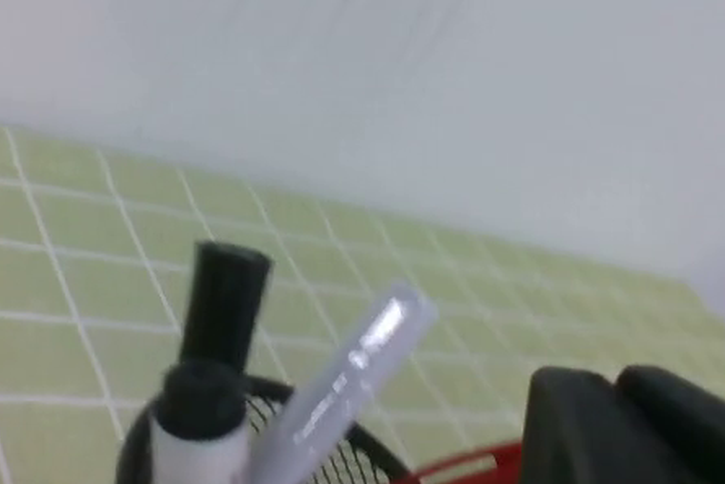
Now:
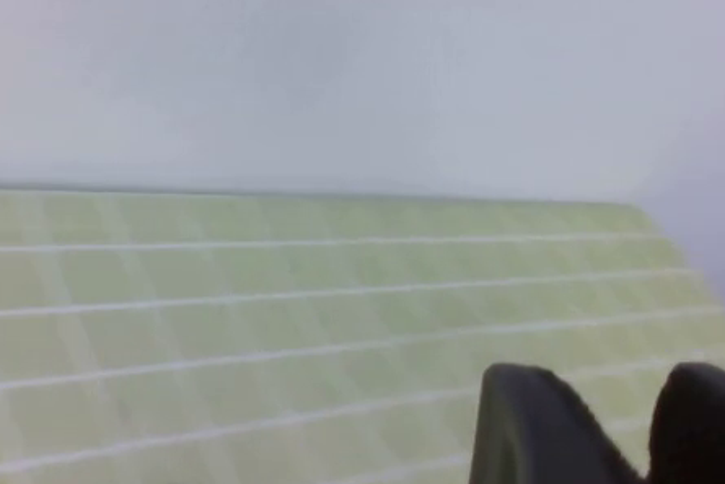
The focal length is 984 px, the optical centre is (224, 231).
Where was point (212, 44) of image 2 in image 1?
[319, 16]
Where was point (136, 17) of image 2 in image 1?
out of view
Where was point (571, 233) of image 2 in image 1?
[632, 295]
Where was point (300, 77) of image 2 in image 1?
[396, 71]
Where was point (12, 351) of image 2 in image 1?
[97, 291]
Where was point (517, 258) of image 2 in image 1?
[585, 306]
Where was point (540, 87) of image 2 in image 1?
[620, 126]
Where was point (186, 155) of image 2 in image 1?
[270, 142]
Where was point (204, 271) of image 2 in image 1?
[285, 257]
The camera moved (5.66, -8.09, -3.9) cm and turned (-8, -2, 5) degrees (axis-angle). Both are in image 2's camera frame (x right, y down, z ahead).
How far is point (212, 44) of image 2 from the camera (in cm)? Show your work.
Same point in image 1: (319, 16)
Lens distortion: small
With the camera's turn undone = (319, 16) rotated by (8, 2, -5) degrees = (332, -144)
Shift in y = -144 - 44 = -188 px
Pixels from centre = -144 - 231 = -375 px
Depth = (focal length · move down - pixels from centre · move ahead) / shift = (984 · (-8.09) - (-375) · (-3.9)) / (-188) = (-7960.56 - 1462.5) / (-188) = -9423.06 / (-188) = 50.1 cm
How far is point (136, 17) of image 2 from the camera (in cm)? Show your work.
Same point in image 1: out of view, so can't triangulate
Depth by eye ≈ 46.6 cm
